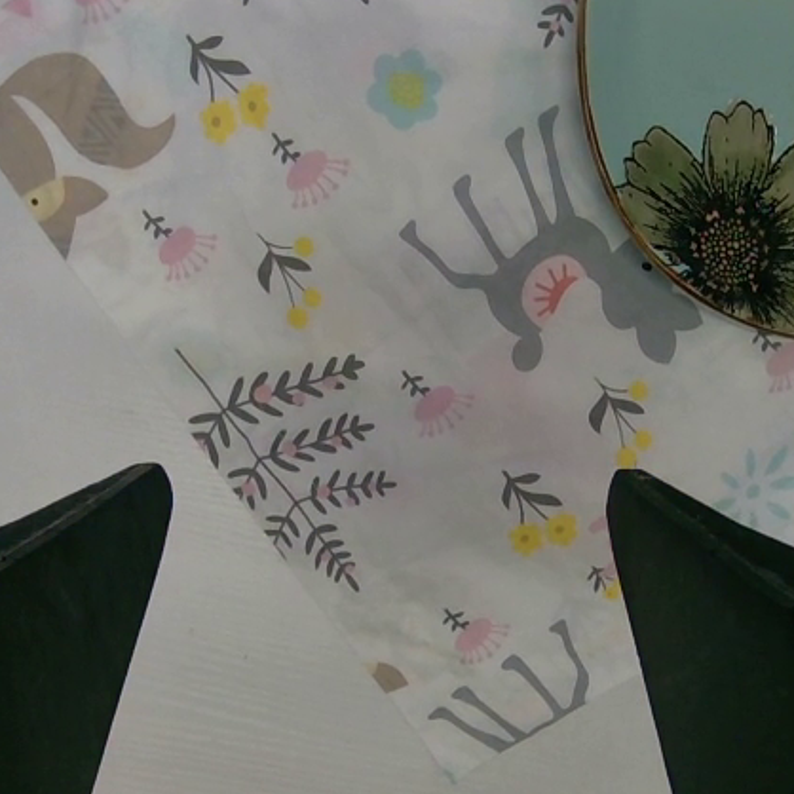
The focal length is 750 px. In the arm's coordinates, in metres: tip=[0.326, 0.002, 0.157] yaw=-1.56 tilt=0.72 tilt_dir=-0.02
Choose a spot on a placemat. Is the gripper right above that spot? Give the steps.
Placemat: pixel (388, 310)
Where the gripper would land: (392, 384)
Gap right in the image ≈ -0.002 m
Gap up in the image ≈ 0.028 m
Image right, in the arm's axes = (cos(yaw), sin(yaw)) = (cos(-1.56), sin(-1.56)) = (0.011, -1.000)
Image up, in the arm's axes = (-sin(yaw), cos(yaw)) = (1.000, 0.011)
Move = gap right * image right + gap up * image up = -0.002 * (0.011, -1.000) + 0.028 * (1.000, 0.011) = (0.028, 0.002) m
Goal = tip + move = (0.326, 0.002) + (0.028, 0.002) = (0.354, 0.004) m
Length of the move = sqrt(0.028^2 + 0.002^2) = 0.028 m
Lined up (within 0.02 m)? 0.028 >= 0.02, so no
